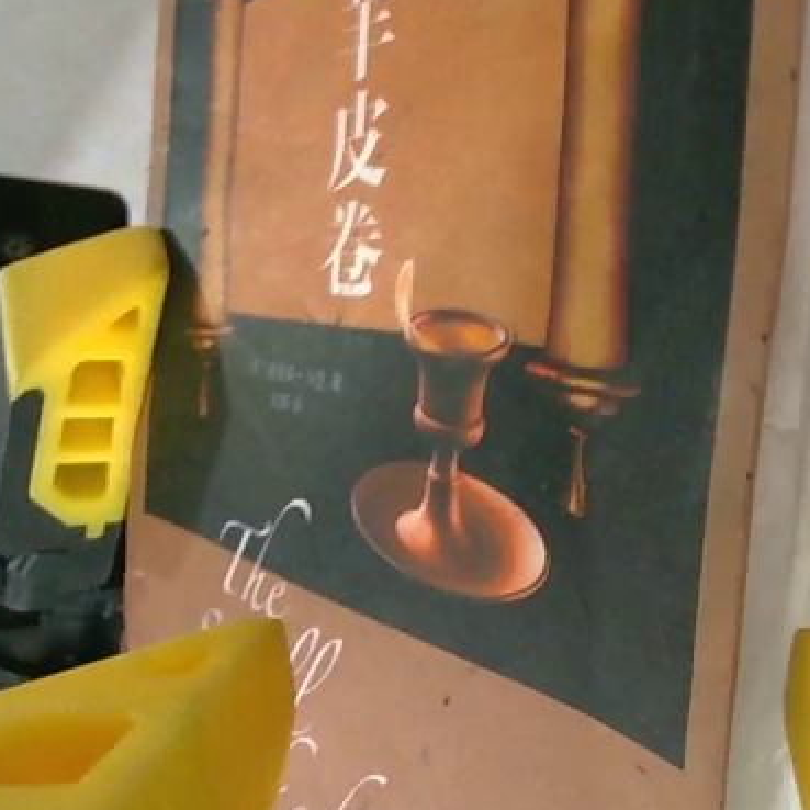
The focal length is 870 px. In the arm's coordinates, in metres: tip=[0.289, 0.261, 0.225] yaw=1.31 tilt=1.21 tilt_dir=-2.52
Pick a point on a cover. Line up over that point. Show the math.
Cover: pixel (470, 240)
Going straight down, the gripper lands at: (616, 661)
Offset right in the picture ≈ -0.015 m
Offset up in the picture ≈ 0.053 m
Picture right, in the arm's axes = (cos(yaw), sin(yaw)) = (cos(1.31), sin(1.31)) = (0.258, 0.966)
Picture up, in the arm's axes = (-sin(yaw), cos(yaw)) = (-0.966, 0.258)
Move = offset right × picture right + offset up × picture up = -0.015 × (0.258, 0.966) + 0.053 × (-0.966, 0.258) = (-0.055, -0.001) m
New position = tip + move = (0.289, 0.261) + (-0.055, -0.001) = (0.234, 0.260) m
Length of the move = √((-0.055)² + (-0.001)²) = 0.055 m
Lined up before moving (within 0.02 m)? 0.055 ≥ 0.02, so no
